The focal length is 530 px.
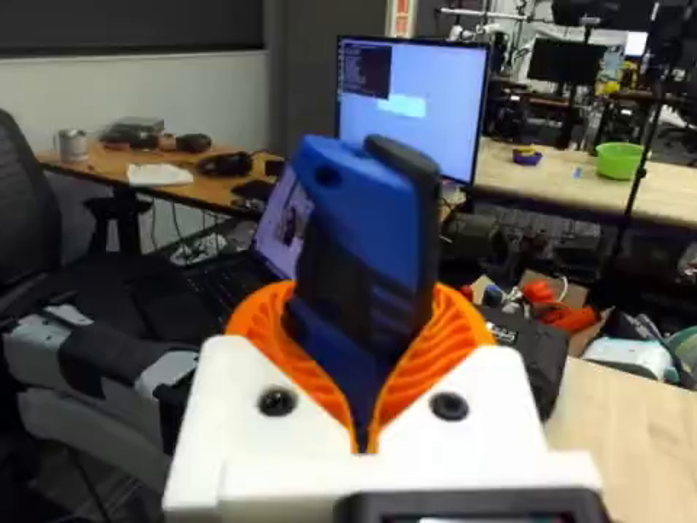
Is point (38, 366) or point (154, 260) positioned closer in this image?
point (38, 366)

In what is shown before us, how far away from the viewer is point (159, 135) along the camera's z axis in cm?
212.5

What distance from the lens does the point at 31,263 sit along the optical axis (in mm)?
1671

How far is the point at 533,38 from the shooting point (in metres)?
5.084

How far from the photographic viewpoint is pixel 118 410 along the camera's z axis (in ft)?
1.430

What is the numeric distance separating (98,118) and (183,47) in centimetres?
57.7

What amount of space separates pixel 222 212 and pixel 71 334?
115.4 cm

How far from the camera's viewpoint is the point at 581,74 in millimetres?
4724

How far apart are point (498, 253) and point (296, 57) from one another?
1621mm

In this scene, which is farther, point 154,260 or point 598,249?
point 598,249

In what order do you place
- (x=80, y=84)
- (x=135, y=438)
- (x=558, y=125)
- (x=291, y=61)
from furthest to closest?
1. (x=558, y=125)
2. (x=291, y=61)
3. (x=80, y=84)
4. (x=135, y=438)

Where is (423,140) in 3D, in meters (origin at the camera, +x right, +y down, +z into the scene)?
(0.213, -0.348, 1.515)

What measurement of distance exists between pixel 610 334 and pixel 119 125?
1932 mm

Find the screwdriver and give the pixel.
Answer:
(360, 249)

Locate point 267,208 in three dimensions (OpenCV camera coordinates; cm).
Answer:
(-15.5, -10.2, 102.1)

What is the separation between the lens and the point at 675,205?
2.001 meters

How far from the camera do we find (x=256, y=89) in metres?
3.055

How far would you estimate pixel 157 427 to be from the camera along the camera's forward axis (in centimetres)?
41.6
